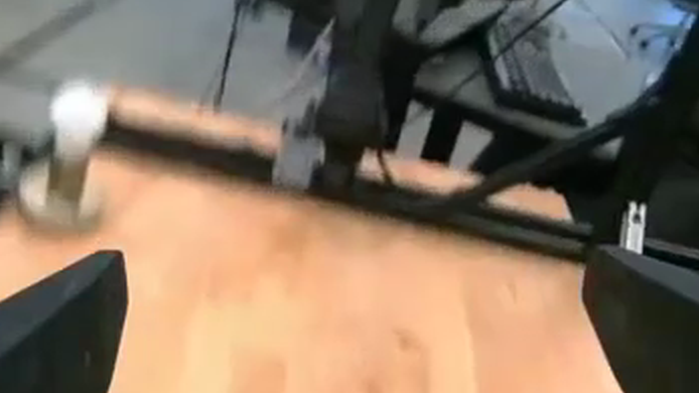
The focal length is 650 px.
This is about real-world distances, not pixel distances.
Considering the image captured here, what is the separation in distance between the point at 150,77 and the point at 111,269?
10.319 ft

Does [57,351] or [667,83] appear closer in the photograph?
[57,351]

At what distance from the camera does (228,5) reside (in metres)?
4.13

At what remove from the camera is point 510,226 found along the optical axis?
2.958ft

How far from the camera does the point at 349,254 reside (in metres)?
0.79

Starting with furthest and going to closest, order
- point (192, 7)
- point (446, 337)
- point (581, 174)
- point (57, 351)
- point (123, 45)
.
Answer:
point (192, 7), point (123, 45), point (581, 174), point (446, 337), point (57, 351)

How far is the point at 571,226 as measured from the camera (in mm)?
933

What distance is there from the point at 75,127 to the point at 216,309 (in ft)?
0.78

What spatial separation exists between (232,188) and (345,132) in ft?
0.55

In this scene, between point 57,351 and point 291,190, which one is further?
point 291,190

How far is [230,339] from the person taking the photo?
630 millimetres

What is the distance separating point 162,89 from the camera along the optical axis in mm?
2977

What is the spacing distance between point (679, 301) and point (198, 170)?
812 millimetres

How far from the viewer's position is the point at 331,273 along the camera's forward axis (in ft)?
2.47

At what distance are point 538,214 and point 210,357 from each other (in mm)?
534

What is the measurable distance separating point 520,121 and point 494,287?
1.297 feet

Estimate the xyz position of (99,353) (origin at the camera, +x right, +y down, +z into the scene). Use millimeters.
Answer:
(-36, 23, 94)

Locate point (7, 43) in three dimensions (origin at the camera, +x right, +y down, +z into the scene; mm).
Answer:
(-1675, -746, 3007)

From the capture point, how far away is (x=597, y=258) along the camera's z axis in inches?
4.32

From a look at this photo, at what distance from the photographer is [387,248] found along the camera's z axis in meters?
0.82

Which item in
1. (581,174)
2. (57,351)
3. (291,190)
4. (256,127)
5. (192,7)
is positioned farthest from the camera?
(192,7)

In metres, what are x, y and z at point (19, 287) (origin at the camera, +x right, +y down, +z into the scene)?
(-0.321, 0.088, 0.612)

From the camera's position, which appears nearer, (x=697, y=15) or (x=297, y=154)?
(x=697, y=15)
